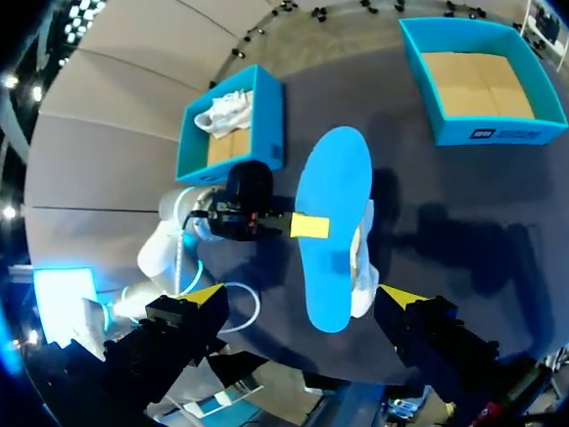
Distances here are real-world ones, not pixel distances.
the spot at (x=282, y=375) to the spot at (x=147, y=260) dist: 74.2 inches
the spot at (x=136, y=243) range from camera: 61.4 inches
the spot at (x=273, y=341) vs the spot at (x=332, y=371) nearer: the spot at (x=332, y=371)
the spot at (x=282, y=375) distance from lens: 58.9 inches
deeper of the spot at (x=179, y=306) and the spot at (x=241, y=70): the spot at (x=241, y=70)
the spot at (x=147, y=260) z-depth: 11.3 inches
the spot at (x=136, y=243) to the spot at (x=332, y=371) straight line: 74.1 inches
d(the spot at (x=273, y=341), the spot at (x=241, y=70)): 96.8 inches
